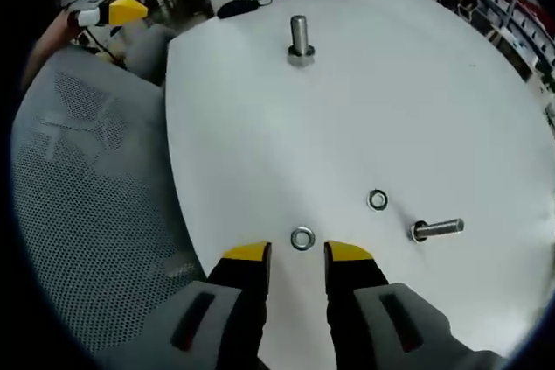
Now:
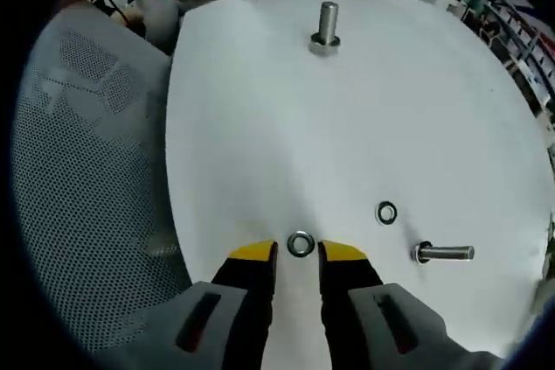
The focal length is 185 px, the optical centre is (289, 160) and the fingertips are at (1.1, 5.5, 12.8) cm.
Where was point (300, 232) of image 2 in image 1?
[301, 228]
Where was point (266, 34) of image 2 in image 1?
[246, 52]
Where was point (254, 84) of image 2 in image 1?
[243, 103]
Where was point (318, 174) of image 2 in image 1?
[310, 175]
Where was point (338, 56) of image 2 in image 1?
[315, 64]
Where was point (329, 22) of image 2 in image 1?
[300, 34]
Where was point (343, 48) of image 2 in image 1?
[319, 56]
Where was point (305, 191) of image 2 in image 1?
[300, 191]
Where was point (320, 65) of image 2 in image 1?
[299, 75]
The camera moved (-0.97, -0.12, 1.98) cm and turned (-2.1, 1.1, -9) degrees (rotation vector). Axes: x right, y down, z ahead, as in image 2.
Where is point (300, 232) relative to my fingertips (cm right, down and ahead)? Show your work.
Same point in image 1: (301, 228)
Lens distortion: small
Corrected for the turn = (301, 228) rotated by (2.1, -1.1, 9) degrees = (287, 221)
Parallax in x = 287 - 300 = -13 px
Pixels from centre = 287 - 289 = -2 px
Depth = (focal length * move right - pixels from centre * move ahead) / parallax = (185 * (-0.97) - (-2) * 1.98) / (-13) = (-179.45 - (-3.96)) / (-13) = -175.49 / (-13) = 13.5 cm
Right of the camera: about 0.8 cm
Down from the camera: about 5.5 cm
Offset = (right, down, depth) - fingertips = (0.8, 5.5, 13.5) - (1.1, 5.5, 12.8) = (-0.3, 0.0, 0.7) cm
Between the fingers? maybe
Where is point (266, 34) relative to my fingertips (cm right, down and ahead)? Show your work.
Same point in image 1: (246, 52)
Lens distortion: too large to triangulate
Estimated depth: about 21.9 cm
Right of the camera: about -3.3 cm
Down from the camera: about -18.1 cm
Offset = (right, down, depth) - fingertips = (-3.3, -18.1, 21.9) - (1.1, 5.5, 12.8) = (-4.4, -23.6, 9.1) cm
Between the fingers? no
